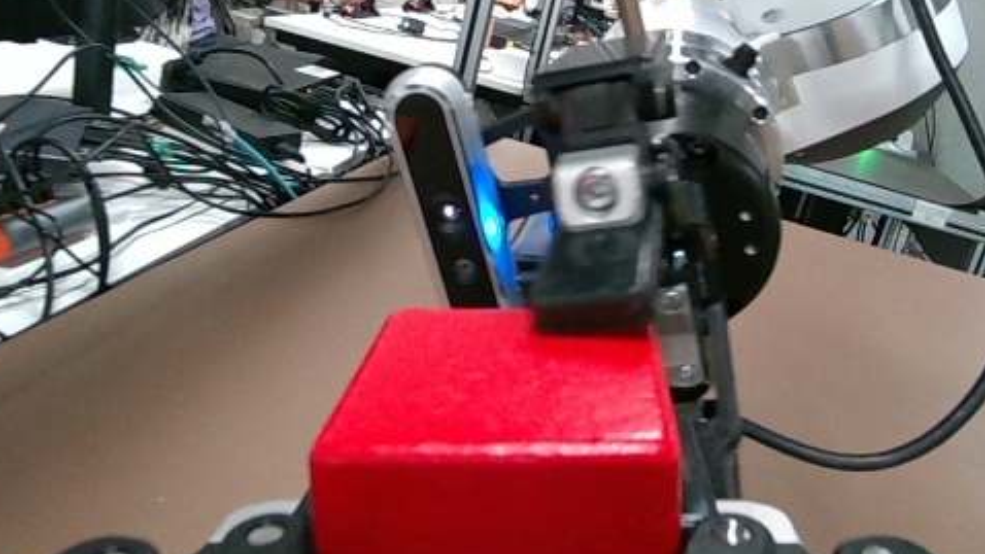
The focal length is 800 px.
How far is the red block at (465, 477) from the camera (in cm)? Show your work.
Real size: about 4.9 cm
Endpoints: (312, 477), (678, 477)
Size in the image = 678 - 312 = 366 px
Depth = focal length * real size / size in the image = 800 * 4.9 / 366 = 10.7 cm
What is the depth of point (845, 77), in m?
0.325
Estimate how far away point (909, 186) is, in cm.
214.7
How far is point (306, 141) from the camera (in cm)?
112.2
